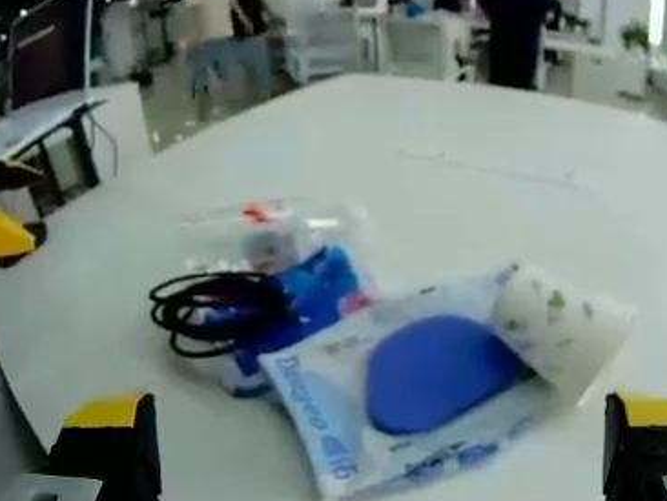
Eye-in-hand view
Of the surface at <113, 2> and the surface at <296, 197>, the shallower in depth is the surface at <296, 197>.
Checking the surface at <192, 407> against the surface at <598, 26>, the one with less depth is the surface at <192, 407>.
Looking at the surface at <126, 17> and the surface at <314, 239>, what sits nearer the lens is the surface at <314, 239>.
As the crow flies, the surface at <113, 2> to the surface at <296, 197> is 5.23 meters.
